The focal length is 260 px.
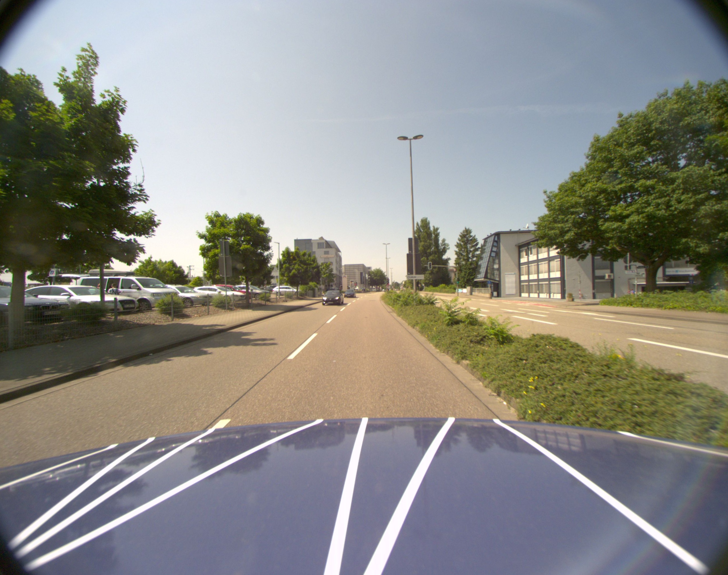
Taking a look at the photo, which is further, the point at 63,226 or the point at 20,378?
the point at 63,226

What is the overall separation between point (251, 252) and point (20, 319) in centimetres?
1256

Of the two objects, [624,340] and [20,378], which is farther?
[624,340]

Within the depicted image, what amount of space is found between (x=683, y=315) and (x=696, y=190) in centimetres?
947

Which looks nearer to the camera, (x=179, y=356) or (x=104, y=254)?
(x=179, y=356)

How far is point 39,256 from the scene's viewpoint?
6679 millimetres

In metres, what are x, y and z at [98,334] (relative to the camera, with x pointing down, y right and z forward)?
(1.45, -8.78, 8.41)

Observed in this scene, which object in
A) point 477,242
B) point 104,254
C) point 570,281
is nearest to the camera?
point 104,254

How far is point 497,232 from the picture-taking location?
2101 inches

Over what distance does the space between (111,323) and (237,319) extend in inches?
185

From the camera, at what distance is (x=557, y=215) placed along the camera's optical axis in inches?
927

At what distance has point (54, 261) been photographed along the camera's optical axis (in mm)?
6688

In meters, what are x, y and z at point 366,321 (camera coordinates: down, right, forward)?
(1.52, 0.04, 12.31)

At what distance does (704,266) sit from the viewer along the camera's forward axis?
1736 centimetres

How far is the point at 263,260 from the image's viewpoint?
1951 centimetres

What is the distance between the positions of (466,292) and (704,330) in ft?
135

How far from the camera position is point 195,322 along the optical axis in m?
11.6

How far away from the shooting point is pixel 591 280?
38.9m

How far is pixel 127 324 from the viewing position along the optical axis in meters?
9.94

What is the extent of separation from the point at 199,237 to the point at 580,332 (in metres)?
21.7

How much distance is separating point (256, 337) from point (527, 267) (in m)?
54.8

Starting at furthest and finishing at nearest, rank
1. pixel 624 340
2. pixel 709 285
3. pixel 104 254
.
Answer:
pixel 709 285, pixel 104 254, pixel 624 340

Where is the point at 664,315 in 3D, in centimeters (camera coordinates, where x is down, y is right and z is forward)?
(131, 1533, 1309)
